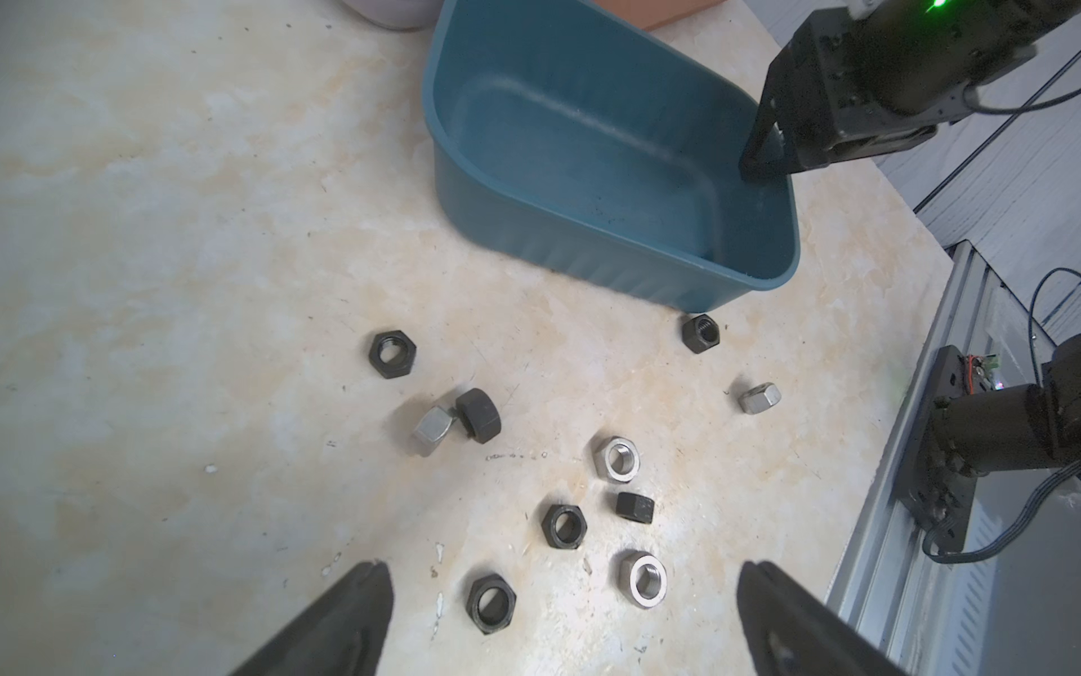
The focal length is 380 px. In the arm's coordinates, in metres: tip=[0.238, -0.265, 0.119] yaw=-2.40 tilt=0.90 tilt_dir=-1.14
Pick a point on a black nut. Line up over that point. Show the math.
Black nut: at (490, 594)
Going straight down, the gripper lands at: (476, 542)
Gap right in the image ≈ 0.008 m
Gap up in the image ≈ -0.021 m
Image right, in the arm's axes = (cos(yaw), sin(yaw)) = (cos(-2.40), sin(-2.40)) = (-0.737, -0.675)
Image up, in the arm's axes = (-sin(yaw), cos(yaw)) = (0.675, -0.737)
Move = gap right · image right + gap up · image up = 0.008 · (-0.737, -0.675) + (-0.021) · (0.675, -0.737) = (-0.020, 0.010) m
Goal = tip + move = (0.238, -0.265) + (-0.020, 0.010) = (0.218, -0.255) m
Distance to move = √((-0.020)² + 0.010²) = 0.022 m
Already lined up (within 0.02 m)? 0.022 ≥ 0.02, so no
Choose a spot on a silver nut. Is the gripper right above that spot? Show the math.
Silver nut: at (641, 578)
Going straight down, the gripper lands at: (476, 542)
Gap right in the image ≈ 0.091 m
Gap up in the image ≈ -0.019 m
Image right, in the arm's axes = (cos(yaw), sin(yaw)) = (cos(-2.40), sin(-2.40)) = (-0.737, -0.675)
Image up, in the arm's axes = (-sin(yaw), cos(yaw)) = (0.675, -0.737)
Move = gap right · image right + gap up · image up = 0.091 · (-0.737, -0.675) + (-0.019) · (0.675, -0.737) = (-0.080, -0.047) m
Goal = tip + move = (0.238, -0.265) + (-0.080, -0.047) = (0.158, -0.312) m
Distance to move = √((-0.080)² + (-0.047)²) = 0.093 m
Lined up (within 0.02 m)? 0.093 ≥ 0.02, so no
